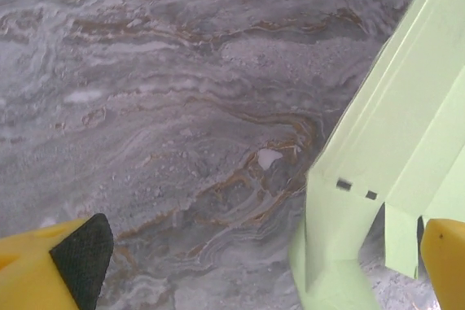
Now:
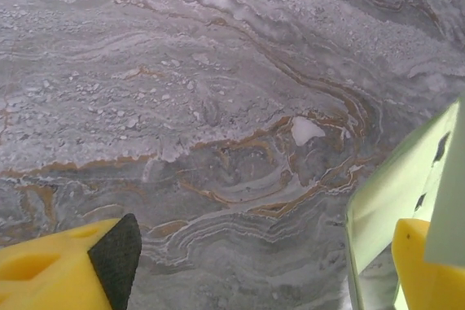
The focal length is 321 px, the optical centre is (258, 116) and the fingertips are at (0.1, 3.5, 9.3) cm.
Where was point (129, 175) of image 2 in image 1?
[165, 225]
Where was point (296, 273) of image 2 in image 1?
[280, 253]
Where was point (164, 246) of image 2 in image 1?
[197, 260]
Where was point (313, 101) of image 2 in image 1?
[269, 133]
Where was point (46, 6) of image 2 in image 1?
[82, 136]
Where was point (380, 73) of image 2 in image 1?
[317, 90]
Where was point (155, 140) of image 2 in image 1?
[174, 199]
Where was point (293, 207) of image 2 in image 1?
[270, 212]
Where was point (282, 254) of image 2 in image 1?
[269, 243]
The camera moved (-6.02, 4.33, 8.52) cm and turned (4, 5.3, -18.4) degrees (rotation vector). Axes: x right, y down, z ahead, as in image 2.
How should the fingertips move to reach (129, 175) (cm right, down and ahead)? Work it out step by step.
Same point in image 1: (165, 225)
Lens distortion: small
Corrected for the turn = (165, 225) rotated by (-4, -5.3, 18.4) degrees = (94, 212)
Disparity in y = 212 - 175 = 37 px
Pixels from centre = 212 - 116 = 96 px
Depth = (focal length × move down - pixels from centre × move ahead) / disparity = (321 × 4.33 - 96 × 8.52) / 37 = (1389.93 - 817.92) / 37 = 572.01 / 37 = 15.5 cm
Right of the camera = (x - centre x) × depth / focal length = (129 - 258) × 15.5 / 321 = -6.2 cm
Down from the camera = (y - centre y) × depth / focal length = (175 - 116) × 15.5 / 321 = 2.8 cm
Offset = (right, down, depth) - fingertips = (-6.2, 2.8, 15.5) - (0.1, 3.5, 9.3) = (-6.3, -0.7, 6.2) cm
Would closing now pinch that exact spot? no
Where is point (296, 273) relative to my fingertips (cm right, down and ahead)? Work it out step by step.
Same point in image 1: (280, 253)
Lens distortion: small
Corrected for the turn = (280, 253) rotated by (-4, -5.3, 18.4) degrees = (201, 276)
Disparity in x = 201 - 296 = -95 px
Pixels from centre = 201 - 258 = -57 px
Depth = (focal length × move right - pixels from centre × move ahead) / disparity = (321 × (-6.02) - (-57) × 8.52) / (-95) = (-1932.42 - (-485.64)) / (-95) = -1446.78 / (-95) = 15.2 cm
Right of the camera = (x - centre x) × depth / focal length = (296 - 258) × 15.2 / 321 = 1.8 cm
Down from the camera = (y - centre y) × depth / focal length = (273 - 116) × 15.2 / 321 = 7.4 cm
Offset = (right, down, depth) - fingertips = (1.8, 7.4, 15.2) - (0.1, 3.5, 9.3) = (1.7, 3.9, 5.9) cm
Would closing now pinch that exact spot? no
